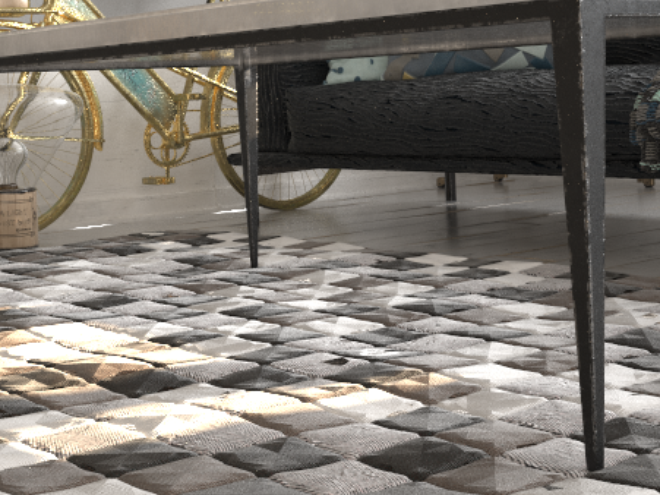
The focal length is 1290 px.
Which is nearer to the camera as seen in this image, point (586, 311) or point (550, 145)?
point (586, 311)

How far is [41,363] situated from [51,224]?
6.86 feet

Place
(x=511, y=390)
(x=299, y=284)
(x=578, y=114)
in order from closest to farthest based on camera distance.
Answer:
(x=578, y=114)
(x=511, y=390)
(x=299, y=284)

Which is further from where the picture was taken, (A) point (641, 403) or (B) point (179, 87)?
(B) point (179, 87)

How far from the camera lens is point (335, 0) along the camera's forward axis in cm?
146

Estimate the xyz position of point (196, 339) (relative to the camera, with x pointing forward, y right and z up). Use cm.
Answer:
(198, -20, -14)

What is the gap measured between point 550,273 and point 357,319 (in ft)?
1.88

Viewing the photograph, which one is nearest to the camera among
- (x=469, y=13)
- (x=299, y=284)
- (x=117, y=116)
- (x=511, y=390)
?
(x=469, y=13)

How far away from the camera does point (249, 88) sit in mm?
2728

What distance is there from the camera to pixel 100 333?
206 cm

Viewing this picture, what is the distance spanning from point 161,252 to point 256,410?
161 cm

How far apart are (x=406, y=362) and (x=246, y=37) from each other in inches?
19.2

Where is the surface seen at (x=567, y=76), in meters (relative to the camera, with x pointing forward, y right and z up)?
(1.22, 0.22, 0.16)

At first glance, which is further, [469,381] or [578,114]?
[469,381]

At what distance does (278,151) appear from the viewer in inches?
143

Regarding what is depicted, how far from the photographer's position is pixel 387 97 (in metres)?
3.28

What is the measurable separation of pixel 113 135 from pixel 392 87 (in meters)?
1.08

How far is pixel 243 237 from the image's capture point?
331 cm

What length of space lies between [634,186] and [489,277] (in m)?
2.24

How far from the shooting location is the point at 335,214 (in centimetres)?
401

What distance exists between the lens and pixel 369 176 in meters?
4.72

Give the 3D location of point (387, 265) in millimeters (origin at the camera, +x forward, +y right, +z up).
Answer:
(2716, 117, -36)

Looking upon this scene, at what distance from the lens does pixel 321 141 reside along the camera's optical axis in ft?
11.1
